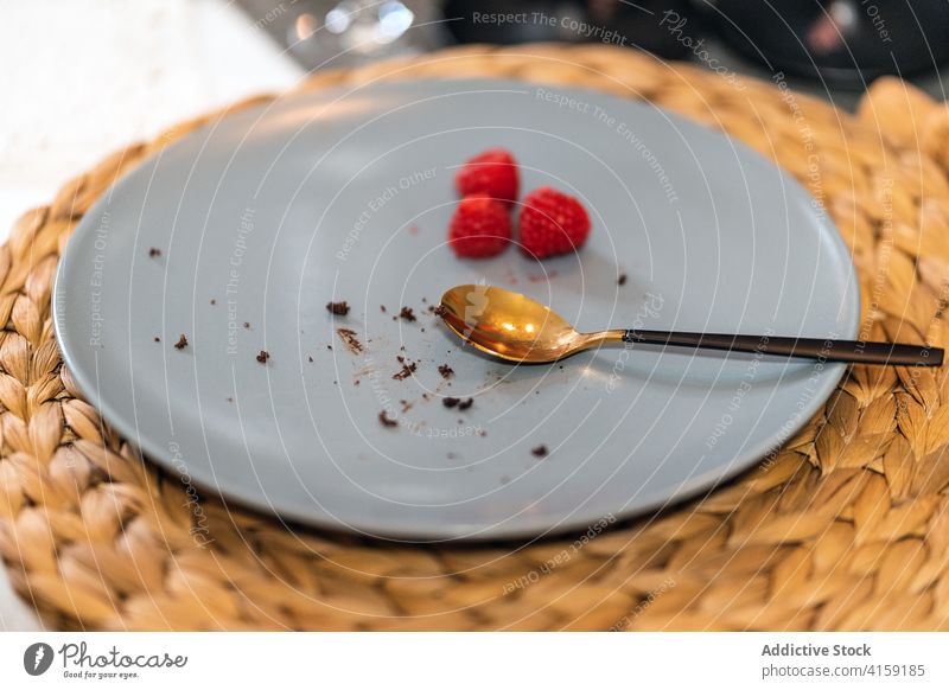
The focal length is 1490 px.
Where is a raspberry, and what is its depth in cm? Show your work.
Position in the image: (552, 223)
Opposite edges: (520, 219), (588, 228)
Size in pixels = √((588 − 520)² + (228 − 219)²) = 69 px
Actual size ≈ 2.2 cm
Depth = focal length × actual size / size in pixels = 1490 × 2.2 / 69 = 47.5 cm
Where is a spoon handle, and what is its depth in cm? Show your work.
Position in the image: (797, 347)
Opposite edges: (619, 331), (942, 357)
Size in pixels = √((942 − 619)² + (357 − 331)²) = 324 px
Actual size ≈ 9.3 cm
Depth = focal length × actual size / size in pixels = 1490 × 9.3 / 324 = 42.8 cm
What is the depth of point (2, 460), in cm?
42.7
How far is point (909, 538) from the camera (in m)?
0.418
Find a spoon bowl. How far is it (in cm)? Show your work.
Position in the image: (507, 324)
Opposite edges: (441, 301), (575, 347)
Size in pixels = √((575 − 441)² + (347 − 301)²) = 142 px
Actual size ≈ 4.3 cm
Depth = focal length × actual size / size in pixels = 1490 × 4.3 / 142 = 45.1 cm
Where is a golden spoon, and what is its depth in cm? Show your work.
Position in the image: (560, 338)
Opposite edges: (443, 317), (941, 359)
Size in pixels = √((941 − 443)² + (359 − 317)²) = 500 px
Actual size ≈ 15.0 cm
Depth = focal length × actual size / size in pixels = 1490 × 15.0 / 500 = 44.7 cm
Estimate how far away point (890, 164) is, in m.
0.524
